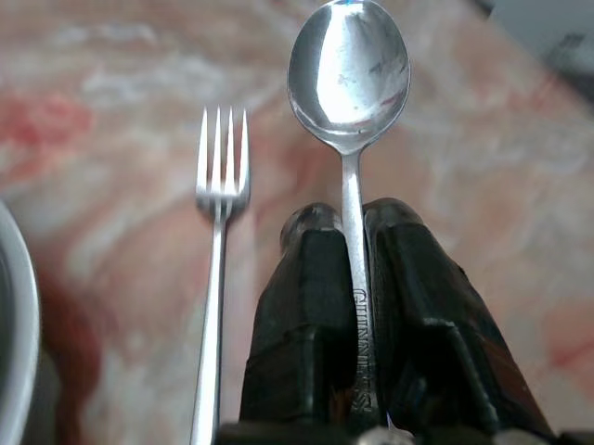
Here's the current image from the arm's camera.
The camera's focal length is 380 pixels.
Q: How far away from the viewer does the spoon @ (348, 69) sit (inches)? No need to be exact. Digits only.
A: 5
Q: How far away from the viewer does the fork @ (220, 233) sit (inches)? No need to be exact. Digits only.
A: 6
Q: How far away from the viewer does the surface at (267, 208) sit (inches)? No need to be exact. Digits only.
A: 7
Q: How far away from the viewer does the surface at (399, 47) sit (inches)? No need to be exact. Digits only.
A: 5
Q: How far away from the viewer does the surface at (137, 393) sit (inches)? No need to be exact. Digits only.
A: 5
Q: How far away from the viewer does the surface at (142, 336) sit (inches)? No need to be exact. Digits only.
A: 5
